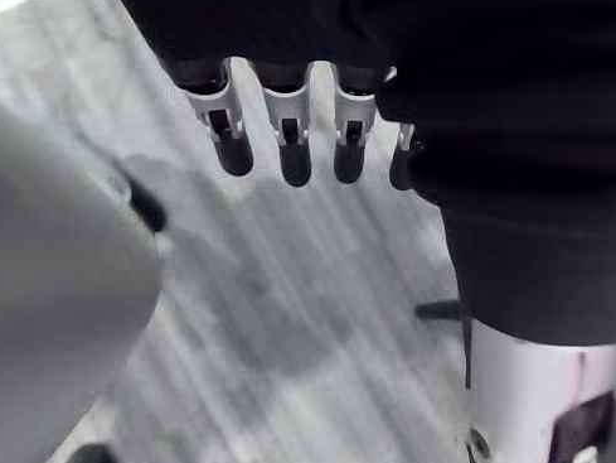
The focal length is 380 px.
[INFO] the spot at column 388, row 109 depth: 0.076 m
[INFO] the spot at column 184, row 394 depth from viewpoint: 0.600 m
[INFO] farther from viewpoint the spot at column 121, row 82 vs the spot at column 561, row 386: the spot at column 121, row 82
